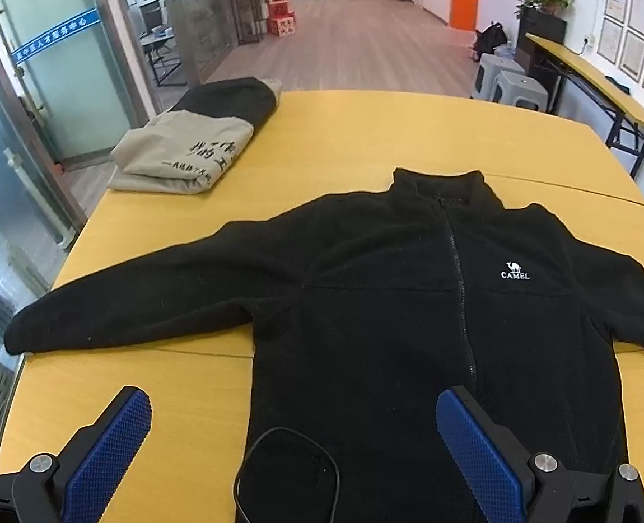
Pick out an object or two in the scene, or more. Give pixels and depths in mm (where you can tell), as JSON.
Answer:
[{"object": "thin black cable", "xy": [294, 487]}, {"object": "black zip fleece jacket", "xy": [401, 325], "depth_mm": 409}, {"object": "yellow table", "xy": [177, 403], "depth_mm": 359}]

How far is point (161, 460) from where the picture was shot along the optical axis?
0.312m

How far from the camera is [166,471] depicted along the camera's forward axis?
30.3cm

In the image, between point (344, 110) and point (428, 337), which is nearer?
point (428, 337)

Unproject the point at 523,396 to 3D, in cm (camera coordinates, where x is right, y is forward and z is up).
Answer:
(24.6, 33.7, -15.4)

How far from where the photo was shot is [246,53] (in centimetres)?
366.5

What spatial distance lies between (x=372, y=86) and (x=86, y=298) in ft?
9.579

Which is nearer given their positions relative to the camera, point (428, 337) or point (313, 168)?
point (428, 337)

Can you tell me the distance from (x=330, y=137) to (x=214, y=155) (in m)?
0.253

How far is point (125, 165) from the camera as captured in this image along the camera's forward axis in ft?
2.002

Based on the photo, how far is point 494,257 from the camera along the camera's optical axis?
47.4 cm

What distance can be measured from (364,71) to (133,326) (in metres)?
3.298

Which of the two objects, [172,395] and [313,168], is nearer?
[172,395]

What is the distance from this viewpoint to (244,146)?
2.233 feet

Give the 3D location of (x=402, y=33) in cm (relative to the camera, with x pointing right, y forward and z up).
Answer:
(118.3, 401.6, 324.3)

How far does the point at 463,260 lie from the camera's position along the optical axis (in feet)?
1.544

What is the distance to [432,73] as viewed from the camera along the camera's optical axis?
2.991 m

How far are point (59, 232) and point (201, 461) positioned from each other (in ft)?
5.004
